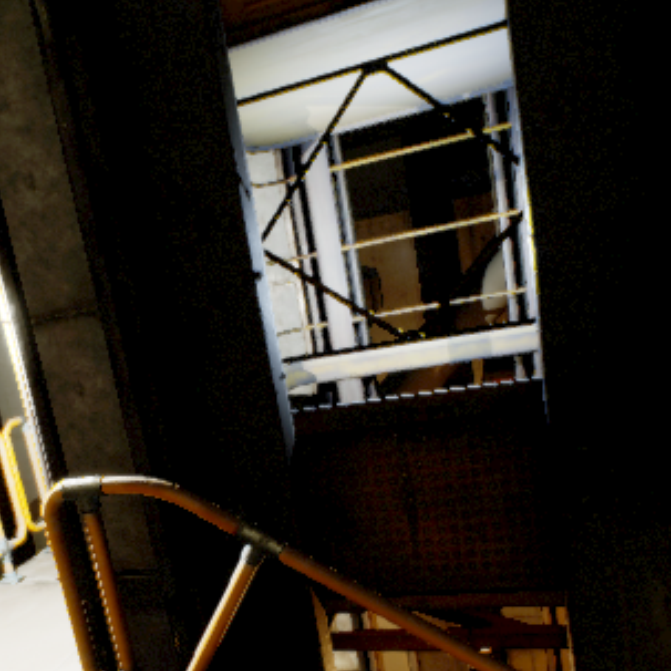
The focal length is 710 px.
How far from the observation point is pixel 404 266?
970 centimetres

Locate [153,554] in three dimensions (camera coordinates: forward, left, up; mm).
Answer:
(3367, 924, -1110)

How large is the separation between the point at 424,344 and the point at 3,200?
416cm

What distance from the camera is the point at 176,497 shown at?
9.48 ft

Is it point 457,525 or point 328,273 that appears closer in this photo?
point 457,525

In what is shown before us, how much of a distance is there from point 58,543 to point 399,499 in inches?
71.7

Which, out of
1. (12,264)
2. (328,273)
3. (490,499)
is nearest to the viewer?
(12,264)

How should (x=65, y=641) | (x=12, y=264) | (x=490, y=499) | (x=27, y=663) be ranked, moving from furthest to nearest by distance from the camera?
(x=65, y=641), (x=27, y=663), (x=490, y=499), (x=12, y=264)

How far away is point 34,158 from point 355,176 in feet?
21.9

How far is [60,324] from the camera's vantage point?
339cm

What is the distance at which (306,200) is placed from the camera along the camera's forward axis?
7.15 meters

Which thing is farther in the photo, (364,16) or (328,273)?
(328,273)

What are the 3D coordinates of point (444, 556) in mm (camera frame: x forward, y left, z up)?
(3848, -577, -1226)

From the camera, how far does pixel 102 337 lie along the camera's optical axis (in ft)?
11.0

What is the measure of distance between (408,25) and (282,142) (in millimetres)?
2522

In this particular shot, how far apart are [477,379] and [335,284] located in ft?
11.6

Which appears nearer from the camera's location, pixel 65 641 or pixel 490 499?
pixel 490 499

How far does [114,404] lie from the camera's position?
3387 millimetres

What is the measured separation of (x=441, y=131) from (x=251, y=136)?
3696 millimetres

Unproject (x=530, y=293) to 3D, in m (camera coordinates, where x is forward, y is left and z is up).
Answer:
(6.59, -1.62, 0.30)

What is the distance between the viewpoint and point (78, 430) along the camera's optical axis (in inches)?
135

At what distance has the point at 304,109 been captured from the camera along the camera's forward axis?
574 centimetres

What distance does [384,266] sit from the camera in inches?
384
